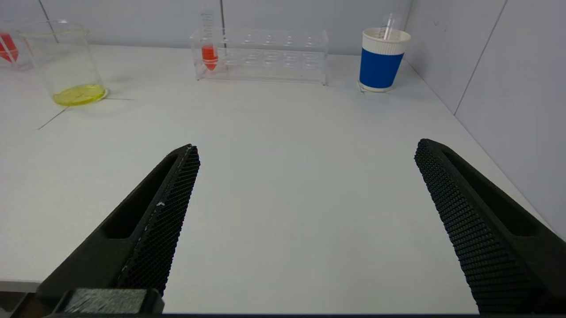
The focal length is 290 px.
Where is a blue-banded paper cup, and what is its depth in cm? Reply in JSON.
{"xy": [382, 51], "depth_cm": 45.6}
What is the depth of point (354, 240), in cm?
25.8
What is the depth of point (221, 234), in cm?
25.9
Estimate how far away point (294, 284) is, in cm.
22.4
